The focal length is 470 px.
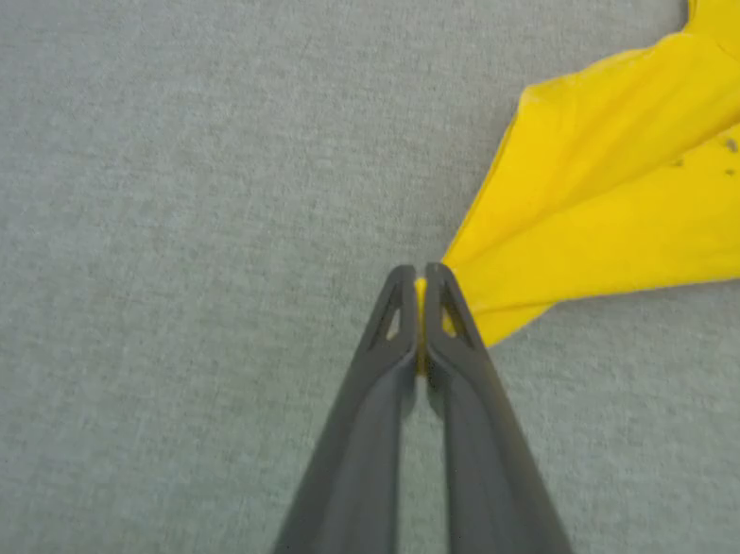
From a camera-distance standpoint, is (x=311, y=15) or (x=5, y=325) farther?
(x=311, y=15)

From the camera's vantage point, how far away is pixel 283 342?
0.469ft

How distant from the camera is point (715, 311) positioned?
13.6cm

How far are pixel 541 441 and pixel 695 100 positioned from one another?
4.86 inches

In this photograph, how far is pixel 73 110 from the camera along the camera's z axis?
0.180 m

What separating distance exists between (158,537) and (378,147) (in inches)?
5.32

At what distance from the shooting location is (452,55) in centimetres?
17.6

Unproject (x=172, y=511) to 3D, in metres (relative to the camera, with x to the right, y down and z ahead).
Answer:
(-0.054, 0.064, 0.133)

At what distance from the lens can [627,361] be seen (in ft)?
0.439

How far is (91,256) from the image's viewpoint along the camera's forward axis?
6.17 inches

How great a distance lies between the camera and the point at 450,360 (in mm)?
78

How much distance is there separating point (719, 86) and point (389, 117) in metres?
0.116

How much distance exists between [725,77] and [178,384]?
20.7 centimetres

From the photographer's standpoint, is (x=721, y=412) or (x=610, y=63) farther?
(x=610, y=63)

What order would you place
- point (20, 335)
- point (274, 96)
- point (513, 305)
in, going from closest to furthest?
point (513, 305)
point (20, 335)
point (274, 96)

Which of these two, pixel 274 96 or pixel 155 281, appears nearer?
pixel 155 281

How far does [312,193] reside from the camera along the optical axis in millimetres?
158

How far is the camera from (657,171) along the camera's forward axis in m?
0.131

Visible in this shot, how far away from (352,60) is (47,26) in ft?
0.453

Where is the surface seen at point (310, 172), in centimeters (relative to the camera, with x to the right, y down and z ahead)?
(-2.0, -3.7, 16.1)

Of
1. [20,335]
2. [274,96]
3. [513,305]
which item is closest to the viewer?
[513,305]

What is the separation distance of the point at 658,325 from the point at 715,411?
2.9cm

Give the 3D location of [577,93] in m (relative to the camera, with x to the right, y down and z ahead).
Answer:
(0.070, -0.062, 0.146)
